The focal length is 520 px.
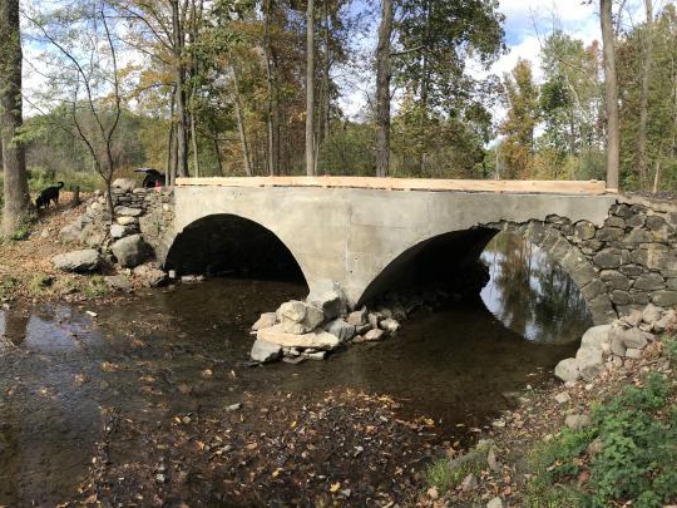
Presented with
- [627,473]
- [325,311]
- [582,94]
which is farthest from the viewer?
[582,94]

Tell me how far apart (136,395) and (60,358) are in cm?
213

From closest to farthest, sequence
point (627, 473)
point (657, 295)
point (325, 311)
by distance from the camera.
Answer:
point (627, 473) < point (657, 295) < point (325, 311)

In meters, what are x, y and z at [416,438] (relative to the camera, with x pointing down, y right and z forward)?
(2.18, 0.93, 6.17)

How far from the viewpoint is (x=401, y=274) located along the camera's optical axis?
11.7 meters

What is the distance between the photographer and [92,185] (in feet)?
71.3

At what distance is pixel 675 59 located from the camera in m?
23.5

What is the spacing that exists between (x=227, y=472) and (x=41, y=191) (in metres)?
15.4

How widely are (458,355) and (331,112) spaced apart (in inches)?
762

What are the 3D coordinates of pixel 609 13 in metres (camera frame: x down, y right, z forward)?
(-5.36, 6.05, 11.50)

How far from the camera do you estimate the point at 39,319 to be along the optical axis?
34.3 feet

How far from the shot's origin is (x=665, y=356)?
538cm

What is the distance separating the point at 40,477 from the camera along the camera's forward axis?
538 cm

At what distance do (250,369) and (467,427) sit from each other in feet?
11.8

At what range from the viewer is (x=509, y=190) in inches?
338

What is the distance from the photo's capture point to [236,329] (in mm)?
10464

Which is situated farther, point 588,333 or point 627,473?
point 588,333

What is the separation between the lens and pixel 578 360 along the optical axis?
23.7 ft

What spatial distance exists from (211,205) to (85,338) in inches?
165

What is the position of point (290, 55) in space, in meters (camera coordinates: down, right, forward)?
(-8.98, -2.18, 23.70)

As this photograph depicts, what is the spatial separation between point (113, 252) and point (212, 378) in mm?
7481

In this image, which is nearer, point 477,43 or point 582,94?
point 477,43

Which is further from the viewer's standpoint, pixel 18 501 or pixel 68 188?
pixel 68 188
